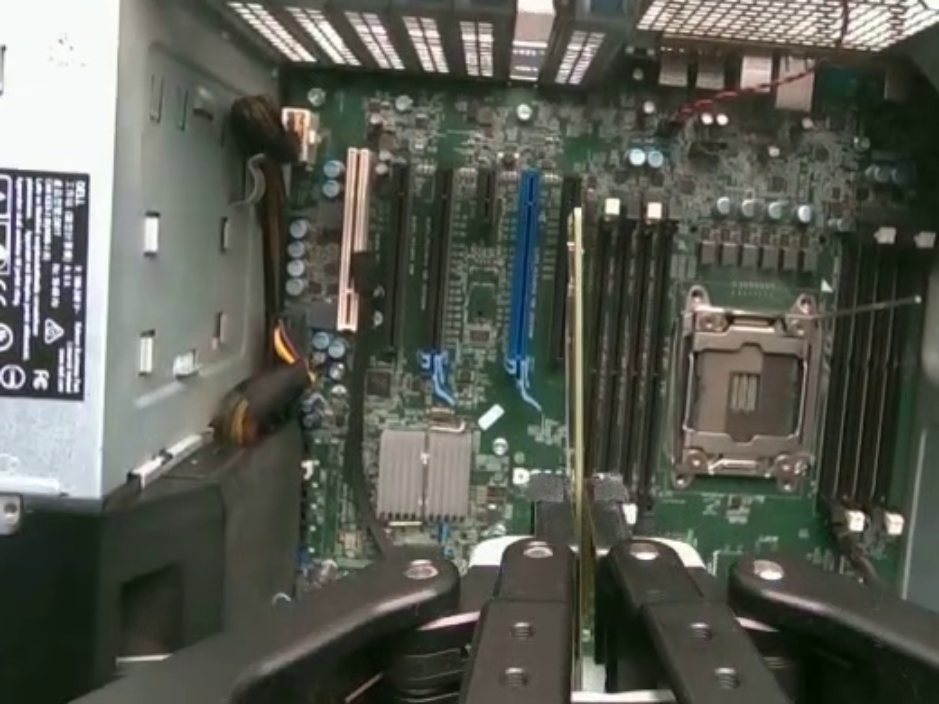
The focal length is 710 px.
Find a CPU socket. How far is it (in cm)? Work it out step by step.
Pixel: (744, 365)
Edges: (743, 476), (748, 313)
Size in pixels = sqrt((748 - 743)^2 + (476 - 313)^2) = 163 px
True size: about 8.3 cm
Distance = focal length * true size / size in pixels = 710 * 8.3 / 163 = 36.2 cm
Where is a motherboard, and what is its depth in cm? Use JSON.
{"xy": [737, 215], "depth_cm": 35.6}
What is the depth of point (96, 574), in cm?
20.3
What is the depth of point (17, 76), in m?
0.195
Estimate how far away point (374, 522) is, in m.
0.349
